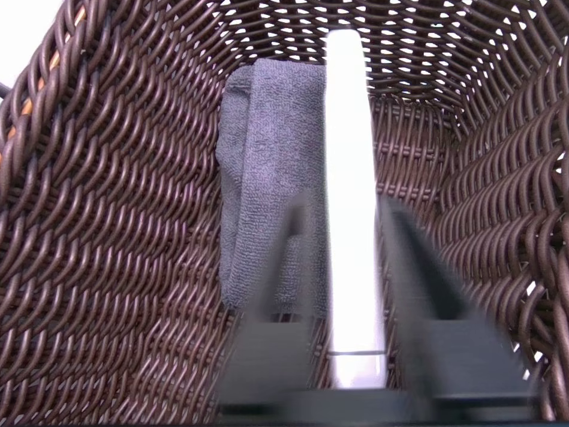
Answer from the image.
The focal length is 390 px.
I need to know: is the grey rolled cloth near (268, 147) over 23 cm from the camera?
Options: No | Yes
No
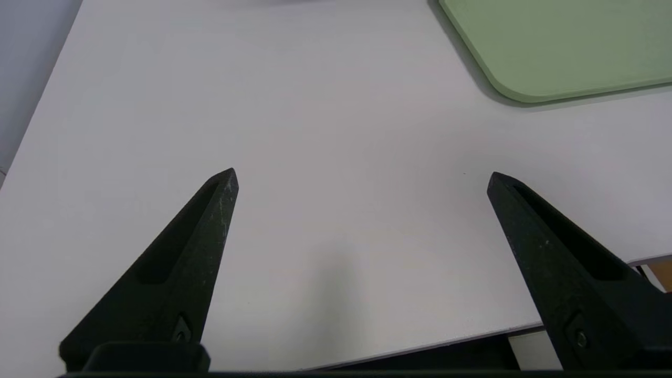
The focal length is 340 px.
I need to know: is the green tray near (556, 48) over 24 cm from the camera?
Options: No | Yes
Yes
